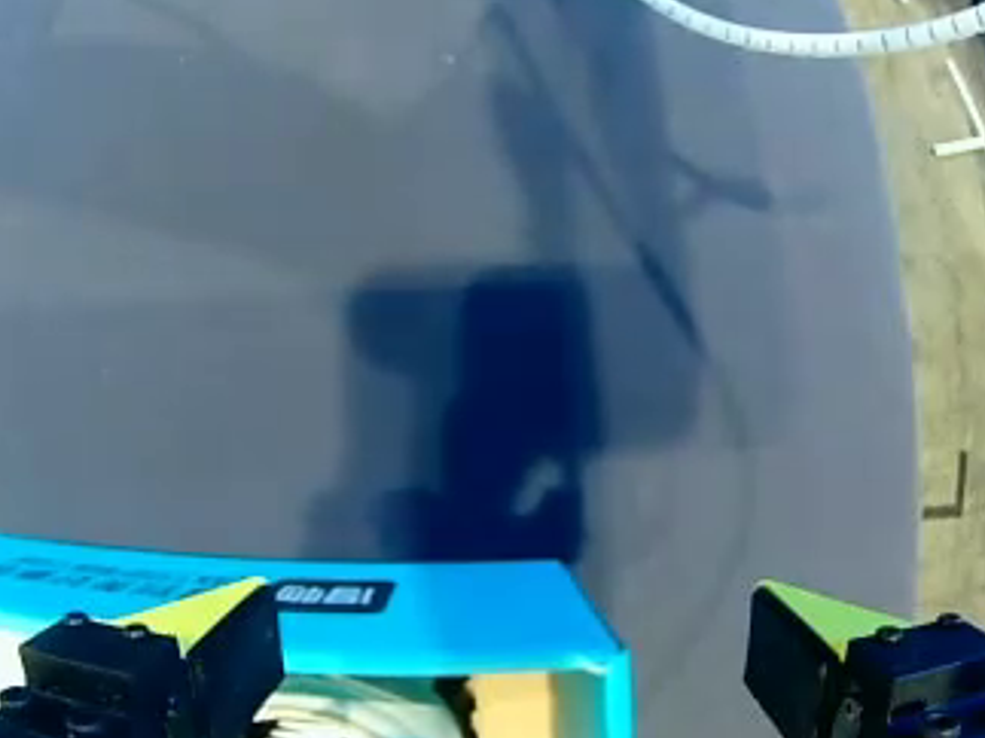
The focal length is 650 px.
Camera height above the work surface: 33.6 centimeters
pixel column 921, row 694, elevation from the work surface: 27.8 centimeters
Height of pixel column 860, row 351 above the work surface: 0.0 centimeters
